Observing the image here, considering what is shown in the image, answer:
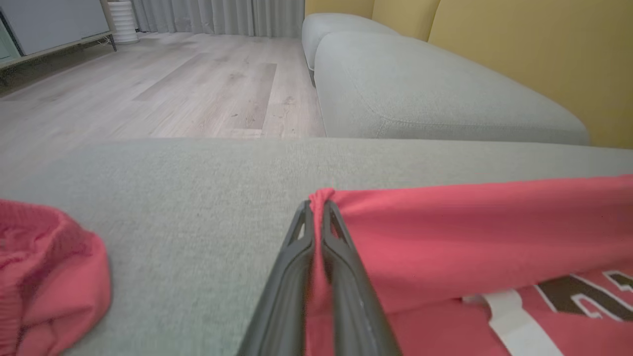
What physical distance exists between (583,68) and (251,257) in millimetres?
901

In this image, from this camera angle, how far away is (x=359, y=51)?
81.4 cm

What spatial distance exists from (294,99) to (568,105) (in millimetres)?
1181

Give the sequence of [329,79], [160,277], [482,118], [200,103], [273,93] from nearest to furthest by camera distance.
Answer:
[160,277]
[482,118]
[329,79]
[200,103]
[273,93]

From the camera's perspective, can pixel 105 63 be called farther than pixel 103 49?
No

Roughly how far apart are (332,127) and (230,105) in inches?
32.40

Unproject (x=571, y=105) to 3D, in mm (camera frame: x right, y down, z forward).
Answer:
(668, -224, 600)

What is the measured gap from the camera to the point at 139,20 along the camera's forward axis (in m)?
2.727

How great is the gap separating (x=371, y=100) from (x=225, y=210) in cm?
45.1

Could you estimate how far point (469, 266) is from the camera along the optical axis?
0.444 ft

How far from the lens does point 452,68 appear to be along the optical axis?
0.694m

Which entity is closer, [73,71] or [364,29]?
[364,29]

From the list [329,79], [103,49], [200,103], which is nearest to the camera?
[329,79]

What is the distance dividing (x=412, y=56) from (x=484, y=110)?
0.388m

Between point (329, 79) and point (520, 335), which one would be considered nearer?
point (520, 335)

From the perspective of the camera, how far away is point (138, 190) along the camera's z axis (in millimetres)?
215

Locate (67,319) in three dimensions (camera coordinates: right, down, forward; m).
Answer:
(-0.136, 0.071, 0.122)

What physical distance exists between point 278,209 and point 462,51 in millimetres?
1227

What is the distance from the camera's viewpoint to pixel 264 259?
0.537 feet

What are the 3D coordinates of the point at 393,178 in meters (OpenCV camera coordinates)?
(0.076, -0.012, 0.243)

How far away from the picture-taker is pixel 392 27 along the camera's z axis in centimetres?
170.5

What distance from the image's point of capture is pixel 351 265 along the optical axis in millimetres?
71

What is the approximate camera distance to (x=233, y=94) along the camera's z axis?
55.94 inches
